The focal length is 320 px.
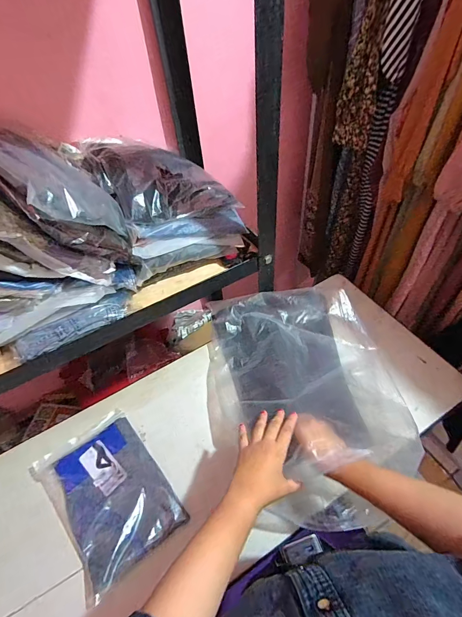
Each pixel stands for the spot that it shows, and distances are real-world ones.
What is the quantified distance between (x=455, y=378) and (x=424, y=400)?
91mm

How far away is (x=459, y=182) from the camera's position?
635mm

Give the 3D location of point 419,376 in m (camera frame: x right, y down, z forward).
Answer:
(0.446, 0.161, 0.767)

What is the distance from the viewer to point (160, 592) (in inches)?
14.03

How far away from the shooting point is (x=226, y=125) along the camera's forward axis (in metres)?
0.824

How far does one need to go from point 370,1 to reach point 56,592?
1.267 meters

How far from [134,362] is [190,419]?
1.691 feet

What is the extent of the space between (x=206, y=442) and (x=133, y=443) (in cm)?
15.7

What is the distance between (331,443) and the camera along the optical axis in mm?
506

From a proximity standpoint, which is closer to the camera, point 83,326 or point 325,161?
point 83,326

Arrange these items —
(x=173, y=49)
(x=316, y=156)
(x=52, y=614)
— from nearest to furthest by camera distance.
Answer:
(x=52, y=614), (x=173, y=49), (x=316, y=156)

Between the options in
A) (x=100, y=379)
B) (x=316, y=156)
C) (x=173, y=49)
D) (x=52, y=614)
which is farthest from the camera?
(x=100, y=379)

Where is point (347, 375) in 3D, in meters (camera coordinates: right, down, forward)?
(0.266, 0.153, 0.743)

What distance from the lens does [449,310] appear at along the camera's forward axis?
88.9 centimetres

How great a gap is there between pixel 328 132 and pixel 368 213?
0.280 m

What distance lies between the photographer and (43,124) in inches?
34.28

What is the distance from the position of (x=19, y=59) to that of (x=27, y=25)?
0.247 feet

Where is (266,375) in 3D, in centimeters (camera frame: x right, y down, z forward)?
(7.7, 14.6, 70.6)

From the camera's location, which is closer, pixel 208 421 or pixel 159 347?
pixel 208 421

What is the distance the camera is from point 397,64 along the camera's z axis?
0.691 metres

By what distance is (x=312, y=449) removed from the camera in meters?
0.512

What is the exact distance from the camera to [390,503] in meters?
0.434

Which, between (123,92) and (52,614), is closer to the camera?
(52,614)
